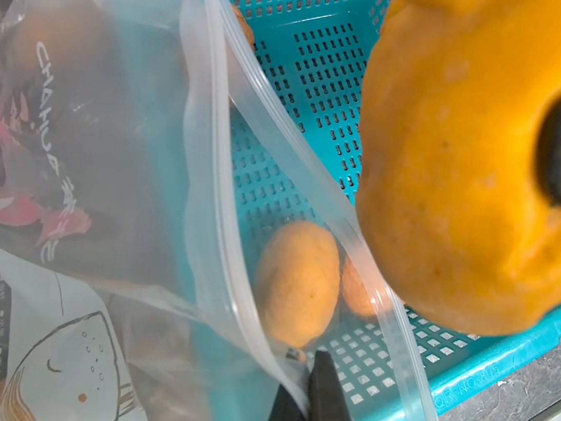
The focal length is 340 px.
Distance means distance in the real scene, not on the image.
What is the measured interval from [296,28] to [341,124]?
0.360 ft

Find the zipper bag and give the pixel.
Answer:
(117, 102)

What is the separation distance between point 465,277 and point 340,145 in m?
0.268

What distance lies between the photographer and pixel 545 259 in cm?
5.8

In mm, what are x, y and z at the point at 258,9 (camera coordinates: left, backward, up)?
(20, -325, 184)

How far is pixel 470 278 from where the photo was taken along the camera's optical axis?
6.5cm

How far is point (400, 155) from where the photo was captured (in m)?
0.068

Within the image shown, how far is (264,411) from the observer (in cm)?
12.7

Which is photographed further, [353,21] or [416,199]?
[353,21]

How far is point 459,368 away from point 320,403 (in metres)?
0.149

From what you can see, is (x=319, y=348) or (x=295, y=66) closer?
(x=319, y=348)

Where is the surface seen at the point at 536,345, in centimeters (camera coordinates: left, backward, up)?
(-14.9, -19.2, -7.3)

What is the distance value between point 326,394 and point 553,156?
64 mm

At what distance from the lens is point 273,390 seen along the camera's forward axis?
4.36 inches

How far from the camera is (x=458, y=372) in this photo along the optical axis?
0.186 m

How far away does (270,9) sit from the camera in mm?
330

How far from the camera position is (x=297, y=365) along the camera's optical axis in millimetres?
91
